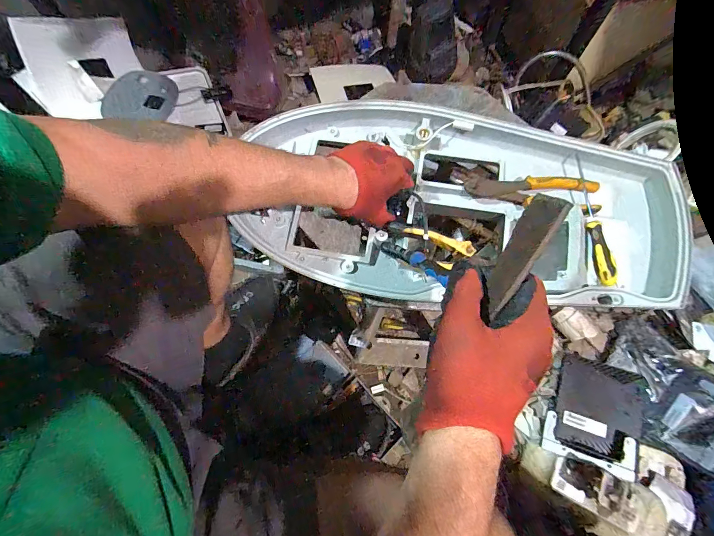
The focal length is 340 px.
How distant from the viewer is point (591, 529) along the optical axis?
2.071 ft

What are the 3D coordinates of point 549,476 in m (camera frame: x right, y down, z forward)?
(0.375, 0.406, 0.663)

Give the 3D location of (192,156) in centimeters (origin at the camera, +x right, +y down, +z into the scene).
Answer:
(-14.4, -9.8, 30.0)

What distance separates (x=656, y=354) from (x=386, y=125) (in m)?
0.753

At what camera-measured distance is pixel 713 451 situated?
633 mm

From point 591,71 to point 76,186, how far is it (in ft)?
4.110

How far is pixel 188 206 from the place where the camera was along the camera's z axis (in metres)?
0.315

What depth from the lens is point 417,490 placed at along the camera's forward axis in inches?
8.37

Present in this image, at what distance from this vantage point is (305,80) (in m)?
1.105

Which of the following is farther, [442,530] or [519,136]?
[519,136]

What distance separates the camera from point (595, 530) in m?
0.627

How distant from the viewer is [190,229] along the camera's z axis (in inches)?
15.46

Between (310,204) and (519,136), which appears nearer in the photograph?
(310,204)

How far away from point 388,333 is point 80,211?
64.4 centimetres

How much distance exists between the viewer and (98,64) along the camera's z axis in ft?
2.615

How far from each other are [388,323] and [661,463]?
59.9 cm

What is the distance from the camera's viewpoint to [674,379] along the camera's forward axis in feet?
2.312

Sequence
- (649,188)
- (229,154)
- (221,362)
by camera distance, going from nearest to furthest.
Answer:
(229,154) < (649,188) < (221,362)

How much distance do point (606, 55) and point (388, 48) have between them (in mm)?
622

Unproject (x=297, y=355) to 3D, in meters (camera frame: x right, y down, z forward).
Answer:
(-0.132, 0.195, 0.761)

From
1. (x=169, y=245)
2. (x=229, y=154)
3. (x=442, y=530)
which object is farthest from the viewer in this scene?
(x=169, y=245)

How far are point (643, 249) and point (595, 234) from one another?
8.5 cm
